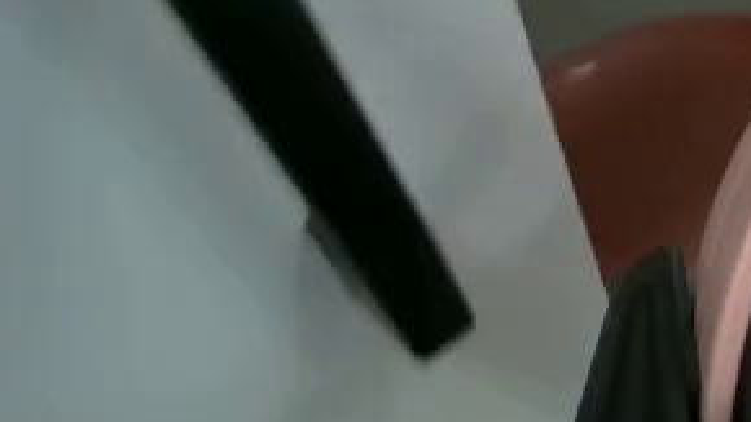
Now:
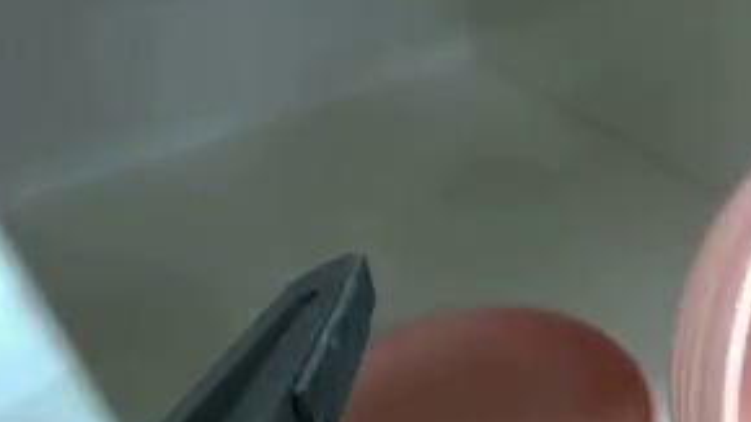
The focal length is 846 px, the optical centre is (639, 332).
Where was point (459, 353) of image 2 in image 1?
[642, 76]
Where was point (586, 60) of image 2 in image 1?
out of view
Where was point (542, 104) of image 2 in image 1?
out of view
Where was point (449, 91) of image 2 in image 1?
out of view
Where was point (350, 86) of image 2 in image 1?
out of view
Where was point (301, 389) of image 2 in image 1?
on the gripper
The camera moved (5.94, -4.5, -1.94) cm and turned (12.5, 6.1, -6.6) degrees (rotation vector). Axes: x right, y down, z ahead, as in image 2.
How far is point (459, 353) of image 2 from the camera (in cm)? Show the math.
In image 1: (642, 76)
Lens distortion: small
Corrected for the turn = (642, 76) rotated by (-12.5, -6.1, 6.6) degrees = (571, 264)
Disparity in x = 571 - 459 = 112 px
Pixels from centre = 571 - 639 = -68 px
Depth = (focal length * move right - pixels from centre * move ahead) / disparity = (846 * 5.94 - (-68) * (-1.94)) / 112 = (5025.24 - 131.92) / 112 = 4893.32 / 112 = 43.7 cm
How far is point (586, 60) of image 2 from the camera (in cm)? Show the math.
In image 1: out of view, so can't triangulate
Estimated depth ≈ 60.5 cm
